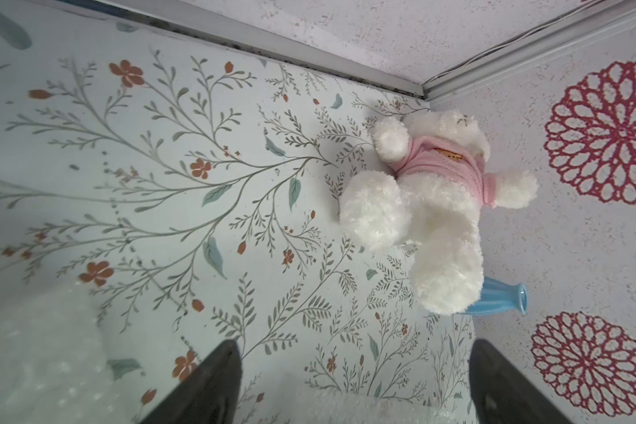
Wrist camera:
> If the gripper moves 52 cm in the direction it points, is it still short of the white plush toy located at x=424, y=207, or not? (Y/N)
N
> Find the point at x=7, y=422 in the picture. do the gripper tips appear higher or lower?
In the picture, the gripper tips appear higher than the point at x=7, y=422.
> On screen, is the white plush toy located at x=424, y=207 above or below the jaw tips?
In the frame, the white plush toy located at x=424, y=207 is above the jaw tips.
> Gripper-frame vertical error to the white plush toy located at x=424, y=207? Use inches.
You'd move 3.5 in down.
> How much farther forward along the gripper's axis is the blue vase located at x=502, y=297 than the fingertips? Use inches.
Looks like 9.2 in.
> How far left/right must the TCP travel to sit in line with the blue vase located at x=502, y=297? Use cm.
About 19.9 cm to the right.
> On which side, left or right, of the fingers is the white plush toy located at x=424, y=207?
Right, no doubt.
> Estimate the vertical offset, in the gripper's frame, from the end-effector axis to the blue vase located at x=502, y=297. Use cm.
It's 21.9 cm down.
